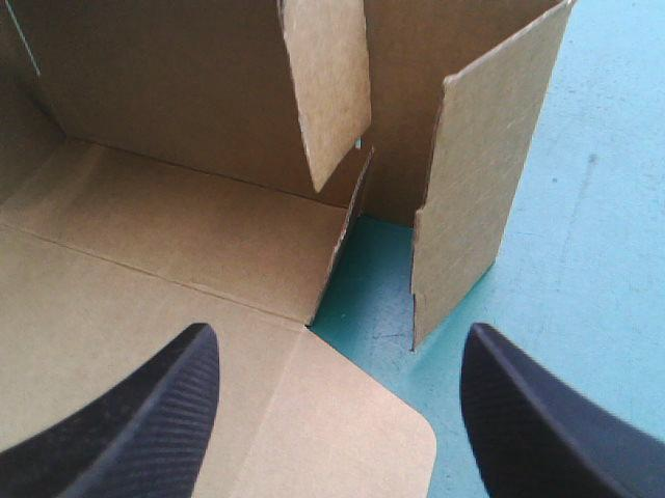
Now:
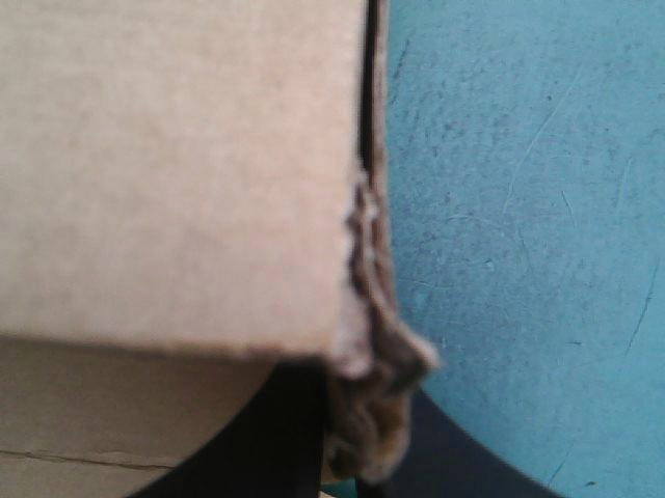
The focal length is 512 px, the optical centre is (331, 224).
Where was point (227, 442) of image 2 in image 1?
on the gripper
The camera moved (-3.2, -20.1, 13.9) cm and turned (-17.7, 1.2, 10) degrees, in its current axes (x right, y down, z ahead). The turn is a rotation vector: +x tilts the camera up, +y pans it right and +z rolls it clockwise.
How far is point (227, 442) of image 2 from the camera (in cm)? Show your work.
In image 1: it moves with the camera, so can't triangulate
Estimated depth ≈ 7.2 cm
